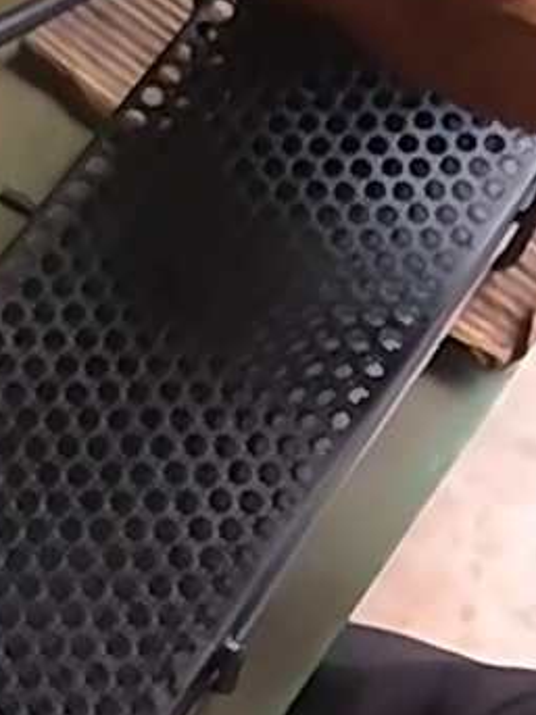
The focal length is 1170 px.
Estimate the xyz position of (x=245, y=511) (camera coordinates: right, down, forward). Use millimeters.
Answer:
(-8, 51, 382)

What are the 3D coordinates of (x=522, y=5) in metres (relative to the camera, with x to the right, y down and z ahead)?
(0.070, -0.098, 0.354)

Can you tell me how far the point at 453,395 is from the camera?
49.4 cm

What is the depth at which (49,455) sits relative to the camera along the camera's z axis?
1.267 ft

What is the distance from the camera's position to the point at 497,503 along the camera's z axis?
3.655 feet

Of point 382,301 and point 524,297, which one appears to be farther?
point 524,297

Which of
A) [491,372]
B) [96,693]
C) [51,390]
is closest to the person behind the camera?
[96,693]

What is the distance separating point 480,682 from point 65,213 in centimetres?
25.4

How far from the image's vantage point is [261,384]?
0.407 meters

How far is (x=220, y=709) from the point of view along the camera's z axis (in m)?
0.428

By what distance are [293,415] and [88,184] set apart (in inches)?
4.50

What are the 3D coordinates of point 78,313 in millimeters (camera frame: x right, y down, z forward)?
(-66, -15, 407)

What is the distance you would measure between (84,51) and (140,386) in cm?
21.5

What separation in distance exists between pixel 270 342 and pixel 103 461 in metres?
0.074

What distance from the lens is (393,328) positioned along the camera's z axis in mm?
424

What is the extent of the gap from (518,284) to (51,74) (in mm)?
229

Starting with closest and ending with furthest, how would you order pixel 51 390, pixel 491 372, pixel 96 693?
pixel 96 693 → pixel 51 390 → pixel 491 372

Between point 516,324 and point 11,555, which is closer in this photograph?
point 11,555

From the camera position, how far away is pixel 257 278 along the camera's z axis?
1.401 ft

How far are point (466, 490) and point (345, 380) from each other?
72.6cm

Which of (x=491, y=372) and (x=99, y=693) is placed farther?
(x=491, y=372)

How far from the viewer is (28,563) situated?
37.0cm

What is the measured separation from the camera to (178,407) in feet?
1.296
